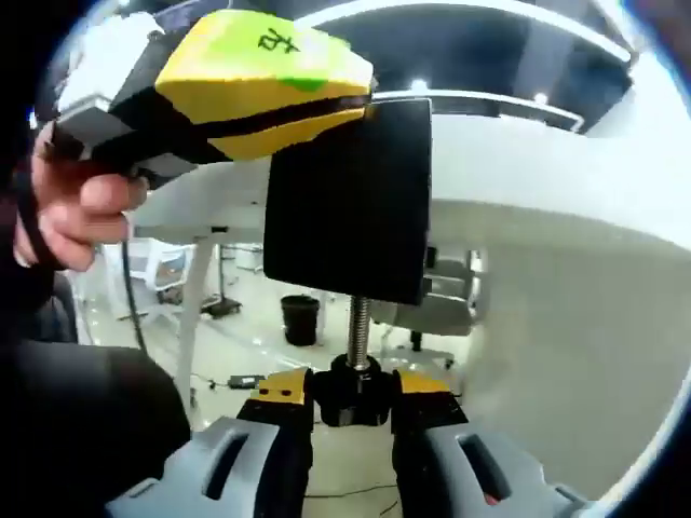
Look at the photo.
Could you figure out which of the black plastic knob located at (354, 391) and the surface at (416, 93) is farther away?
the surface at (416, 93)

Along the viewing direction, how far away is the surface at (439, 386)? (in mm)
approx. 80 millimetres

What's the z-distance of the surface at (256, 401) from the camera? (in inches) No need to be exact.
approx. 3 inches

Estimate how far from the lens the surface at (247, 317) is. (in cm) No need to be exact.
approx. 174 centimetres

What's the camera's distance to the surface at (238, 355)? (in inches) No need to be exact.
approx. 45 inches

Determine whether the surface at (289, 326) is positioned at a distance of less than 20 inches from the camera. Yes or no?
no

